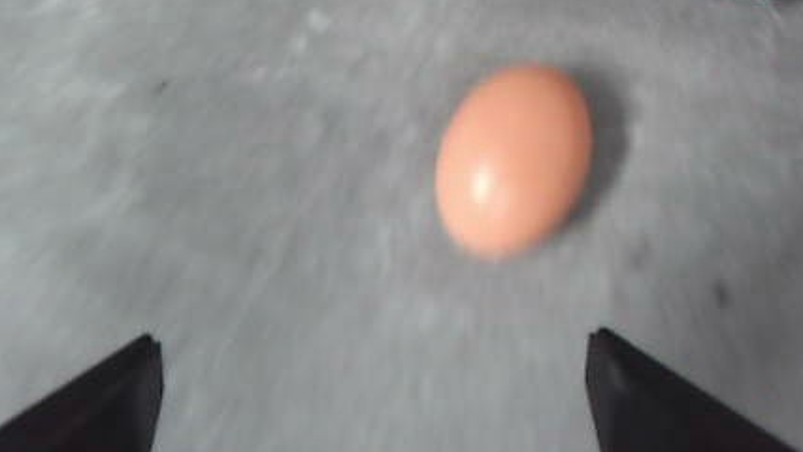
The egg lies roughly 12.9 cm from the fingertips.
